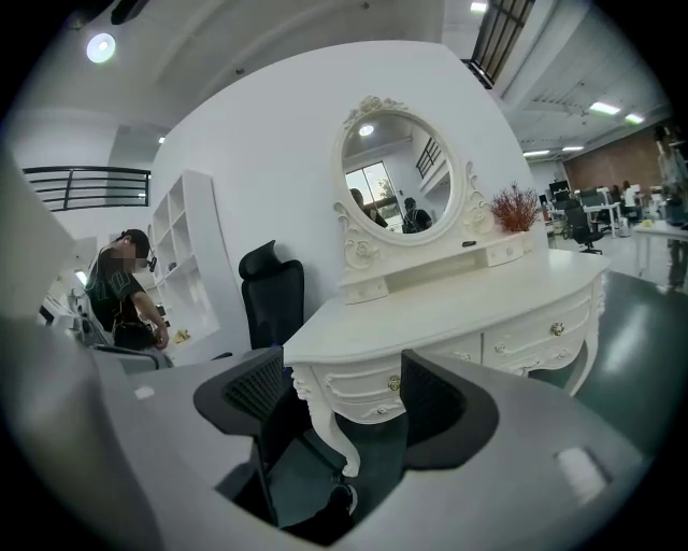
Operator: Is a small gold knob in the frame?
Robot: Yes
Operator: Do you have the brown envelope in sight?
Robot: No
